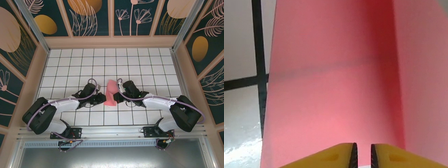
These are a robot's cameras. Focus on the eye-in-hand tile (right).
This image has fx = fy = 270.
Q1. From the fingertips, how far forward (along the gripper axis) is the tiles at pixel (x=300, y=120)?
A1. That'd be 3.5 cm.

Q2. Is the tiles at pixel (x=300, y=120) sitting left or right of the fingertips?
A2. Left.

